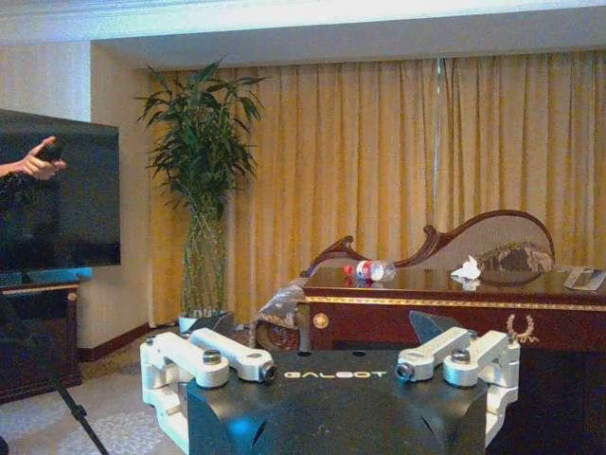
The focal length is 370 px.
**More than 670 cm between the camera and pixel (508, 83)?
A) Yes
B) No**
B

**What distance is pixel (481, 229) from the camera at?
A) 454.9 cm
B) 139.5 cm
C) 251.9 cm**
C

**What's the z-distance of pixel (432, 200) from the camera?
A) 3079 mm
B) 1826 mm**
A

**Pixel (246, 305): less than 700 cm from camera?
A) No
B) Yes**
B

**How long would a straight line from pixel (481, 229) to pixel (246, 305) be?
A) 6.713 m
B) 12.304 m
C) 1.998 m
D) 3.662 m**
C

